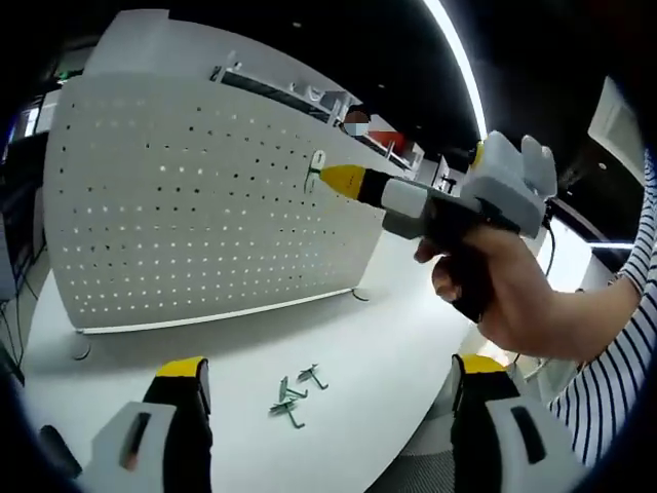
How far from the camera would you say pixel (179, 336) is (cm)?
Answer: 27.8
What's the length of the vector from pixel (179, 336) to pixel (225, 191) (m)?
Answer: 0.246
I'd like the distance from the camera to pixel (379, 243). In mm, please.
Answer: 1269
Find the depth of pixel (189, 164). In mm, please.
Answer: 209
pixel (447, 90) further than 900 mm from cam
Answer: yes
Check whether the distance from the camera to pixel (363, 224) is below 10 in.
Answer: no
